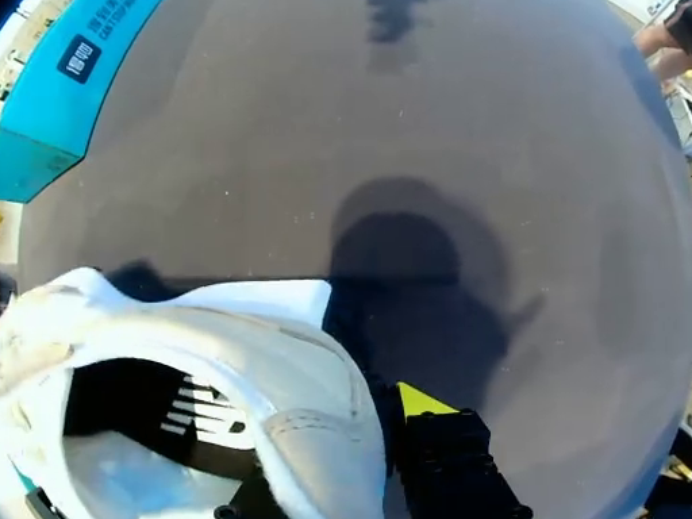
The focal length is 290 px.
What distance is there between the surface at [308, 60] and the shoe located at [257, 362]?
19.5 centimetres
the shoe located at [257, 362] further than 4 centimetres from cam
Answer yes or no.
yes
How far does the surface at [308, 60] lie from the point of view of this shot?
16.7 centimetres
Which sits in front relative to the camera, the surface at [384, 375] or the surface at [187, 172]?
the surface at [384, 375]
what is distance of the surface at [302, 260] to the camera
15.8 centimetres
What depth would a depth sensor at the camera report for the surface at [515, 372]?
13.7 centimetres
